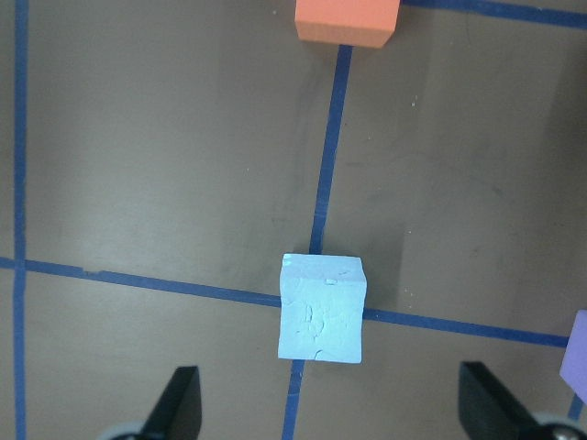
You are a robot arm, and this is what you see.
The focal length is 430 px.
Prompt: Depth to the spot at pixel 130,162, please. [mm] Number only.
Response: 334

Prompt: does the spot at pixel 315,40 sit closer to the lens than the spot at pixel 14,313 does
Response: yes

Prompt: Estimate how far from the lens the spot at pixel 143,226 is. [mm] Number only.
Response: 345

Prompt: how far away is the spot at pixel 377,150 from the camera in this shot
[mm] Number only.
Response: 322

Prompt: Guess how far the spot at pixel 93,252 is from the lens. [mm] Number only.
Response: 352

